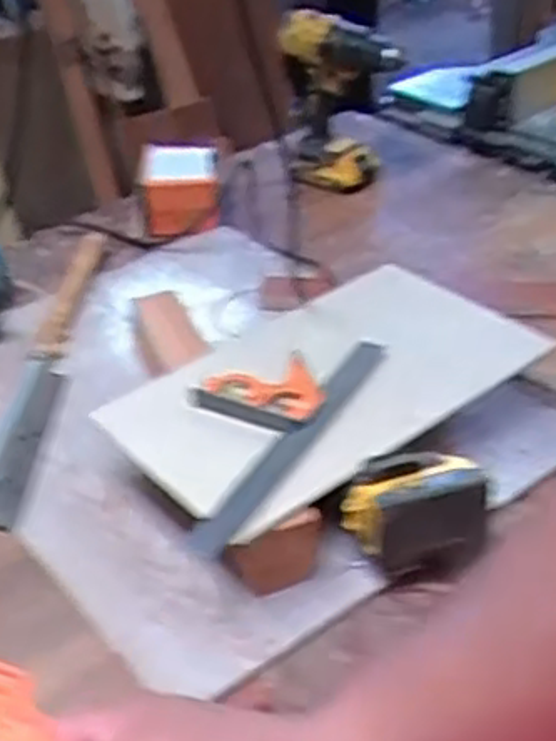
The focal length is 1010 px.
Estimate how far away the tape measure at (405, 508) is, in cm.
81.6
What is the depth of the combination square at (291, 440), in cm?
87.1
